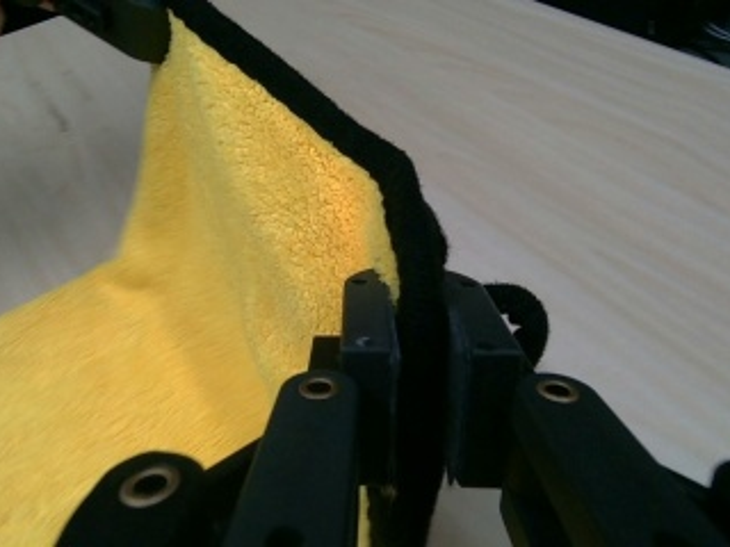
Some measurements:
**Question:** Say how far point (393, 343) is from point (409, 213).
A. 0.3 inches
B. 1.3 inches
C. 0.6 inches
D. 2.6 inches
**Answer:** B.

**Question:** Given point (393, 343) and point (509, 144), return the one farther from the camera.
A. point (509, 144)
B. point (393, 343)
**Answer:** A.

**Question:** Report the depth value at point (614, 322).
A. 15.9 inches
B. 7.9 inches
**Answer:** B.

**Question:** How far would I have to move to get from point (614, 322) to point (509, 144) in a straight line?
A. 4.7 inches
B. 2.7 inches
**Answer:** A.

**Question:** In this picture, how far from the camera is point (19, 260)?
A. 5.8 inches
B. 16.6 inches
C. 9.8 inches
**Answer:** C.

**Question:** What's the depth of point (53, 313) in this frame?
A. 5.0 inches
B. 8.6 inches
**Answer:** B.

